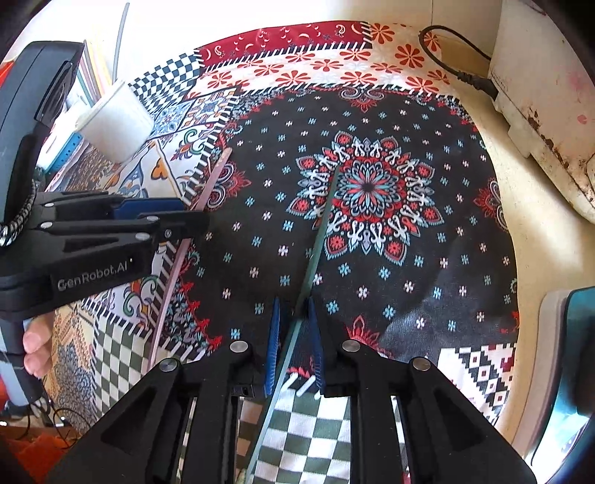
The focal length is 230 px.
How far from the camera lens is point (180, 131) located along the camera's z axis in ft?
0.710

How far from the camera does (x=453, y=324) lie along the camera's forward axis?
104 millimetres

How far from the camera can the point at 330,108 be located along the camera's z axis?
0.180m

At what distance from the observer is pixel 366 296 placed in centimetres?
12.1

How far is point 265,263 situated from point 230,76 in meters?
0.270

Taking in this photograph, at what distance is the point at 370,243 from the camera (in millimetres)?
132

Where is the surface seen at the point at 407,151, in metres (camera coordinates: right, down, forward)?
(0.088, -0.072, 0.148)

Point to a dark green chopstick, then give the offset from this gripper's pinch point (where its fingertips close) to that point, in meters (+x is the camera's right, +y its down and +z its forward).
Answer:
[316,246], offset (0.014, -0.036, 0.009)

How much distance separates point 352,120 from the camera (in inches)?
6.70

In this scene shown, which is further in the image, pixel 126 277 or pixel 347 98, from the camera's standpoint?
pixel 347 98

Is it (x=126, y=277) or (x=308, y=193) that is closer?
(x=126, y=277)

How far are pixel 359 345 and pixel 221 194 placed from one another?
0.471 feet

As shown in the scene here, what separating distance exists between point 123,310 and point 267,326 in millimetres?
150

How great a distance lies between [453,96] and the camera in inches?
6.38

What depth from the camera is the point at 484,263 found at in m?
0.110

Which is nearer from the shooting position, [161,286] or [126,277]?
[126,277]

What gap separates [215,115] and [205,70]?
16.0 centimetres

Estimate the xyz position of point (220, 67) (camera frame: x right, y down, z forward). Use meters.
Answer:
(-0.107, -0.273, 0.260)
